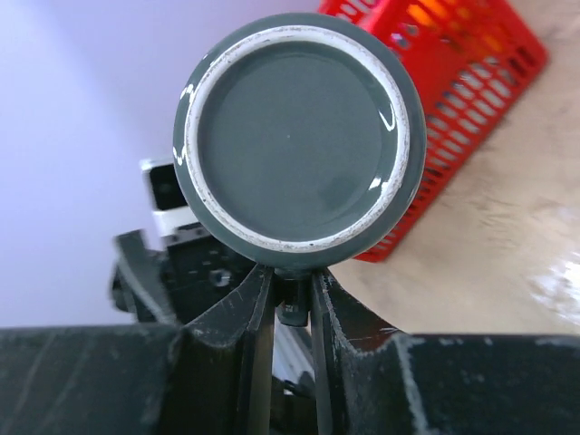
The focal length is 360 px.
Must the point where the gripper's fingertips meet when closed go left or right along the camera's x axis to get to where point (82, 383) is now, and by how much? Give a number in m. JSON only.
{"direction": "left", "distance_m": 0.018}

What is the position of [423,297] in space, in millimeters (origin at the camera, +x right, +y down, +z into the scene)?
(177, 105, 499)

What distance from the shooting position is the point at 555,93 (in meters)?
0.423

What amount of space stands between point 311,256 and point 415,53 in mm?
379

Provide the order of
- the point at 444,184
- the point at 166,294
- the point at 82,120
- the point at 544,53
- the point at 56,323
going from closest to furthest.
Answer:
1. the point at 166,294
2. the point at 544,53
3. the point at 444,184
4. the point at 82,120
5. the point at 56,323

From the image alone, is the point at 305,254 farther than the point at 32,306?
No

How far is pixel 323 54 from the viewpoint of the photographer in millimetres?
108

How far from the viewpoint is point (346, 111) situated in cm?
10.8

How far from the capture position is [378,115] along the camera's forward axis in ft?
0.354

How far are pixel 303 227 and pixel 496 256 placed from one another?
39.1 centimetres

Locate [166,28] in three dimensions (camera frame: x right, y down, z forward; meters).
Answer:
(-0.251, -0.373, 0.677)

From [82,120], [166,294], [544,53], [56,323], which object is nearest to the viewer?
[166,294]

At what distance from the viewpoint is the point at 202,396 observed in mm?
44

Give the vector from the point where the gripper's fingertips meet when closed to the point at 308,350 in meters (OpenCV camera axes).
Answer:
(0.024, 0.240, 0.573)

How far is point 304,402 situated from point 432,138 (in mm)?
455

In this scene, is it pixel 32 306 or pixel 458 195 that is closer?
pixel 458 195

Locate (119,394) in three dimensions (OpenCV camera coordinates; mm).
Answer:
(-16, 15, 31)

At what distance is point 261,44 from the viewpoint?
10.5 centimetres

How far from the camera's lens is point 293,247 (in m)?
0.109

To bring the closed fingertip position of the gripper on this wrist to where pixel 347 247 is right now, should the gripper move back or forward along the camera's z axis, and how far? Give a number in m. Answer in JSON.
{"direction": "back", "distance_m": 0.038}

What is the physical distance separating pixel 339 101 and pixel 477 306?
1.294ft

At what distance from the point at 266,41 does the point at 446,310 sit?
43.8 centimetres

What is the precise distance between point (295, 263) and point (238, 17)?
748 mm

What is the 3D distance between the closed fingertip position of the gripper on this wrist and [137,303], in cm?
15.7

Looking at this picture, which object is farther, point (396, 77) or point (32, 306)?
point (32, 306)

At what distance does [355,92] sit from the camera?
10.8cm

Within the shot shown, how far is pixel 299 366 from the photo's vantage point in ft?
2.387
